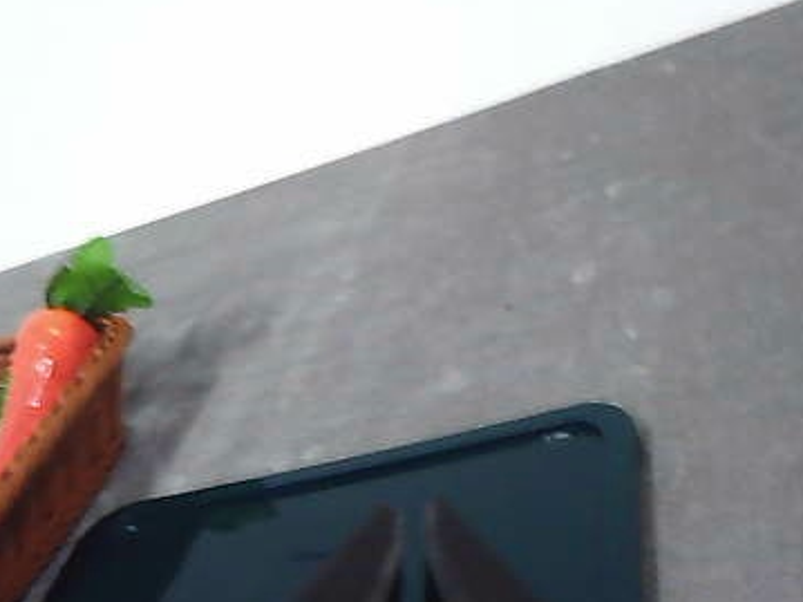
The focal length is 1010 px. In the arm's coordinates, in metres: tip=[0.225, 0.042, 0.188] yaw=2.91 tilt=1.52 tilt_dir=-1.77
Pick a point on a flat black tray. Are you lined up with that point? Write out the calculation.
Flat black tray: at (251, 589)
Where the gripper would land, going straight down: below the image
Gap right in the image ≈ -0.144 m
Gap up in the image ≈ 0.219 m
Image right, in the arm's axes = (cos(yaw), sin(yaw)) = (cos(2.91), sin(2.91)) = (-0.973, 0.230)
Image up, in the arm's axes = (-sin(yaw), cos(yaw)) = (-0.230, -0.973)
Move = gap right × image right + gap up × image up = -0.144 × (-0.973, 0.230) + 0.219 × (-0.230, -0.973) = (0.090, -0.246) m
Target = tip + move = (0.225, 0.042) + (0.090, -0.246) = (0.315, -0.204) m
Length of the move = √(0.090² + (-0.246)²) = 0.262 m
Lined up (within 0.02 m)? 0.262 ≥ 0.02, so no
